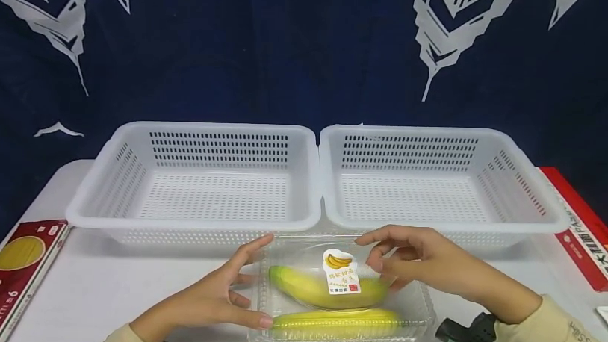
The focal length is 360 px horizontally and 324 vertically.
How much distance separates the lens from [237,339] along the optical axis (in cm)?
44.9

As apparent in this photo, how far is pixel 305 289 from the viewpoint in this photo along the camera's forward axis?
0.469 m

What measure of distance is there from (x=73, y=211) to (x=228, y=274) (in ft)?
0.787

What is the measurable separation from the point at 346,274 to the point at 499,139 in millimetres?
432

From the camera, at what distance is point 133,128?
2.078ft

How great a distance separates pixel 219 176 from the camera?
2.228 ft

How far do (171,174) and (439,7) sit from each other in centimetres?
53.1

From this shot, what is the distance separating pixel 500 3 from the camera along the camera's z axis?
503 mm

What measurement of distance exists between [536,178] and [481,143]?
0.414 feet

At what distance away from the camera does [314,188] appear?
0.533 meters

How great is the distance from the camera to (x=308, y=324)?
0.385 m

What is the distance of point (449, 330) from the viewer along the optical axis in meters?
0.356

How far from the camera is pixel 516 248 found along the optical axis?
1.890 ft

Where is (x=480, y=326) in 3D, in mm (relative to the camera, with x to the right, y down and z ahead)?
(178, 175, 346)

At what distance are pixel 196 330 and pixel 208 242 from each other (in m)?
0.145

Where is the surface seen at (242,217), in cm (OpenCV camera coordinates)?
(-10.7, 9.0, 61.1)

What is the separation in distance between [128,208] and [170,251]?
11.9 cm

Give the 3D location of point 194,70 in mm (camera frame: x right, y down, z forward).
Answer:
(-175, -178, 590)
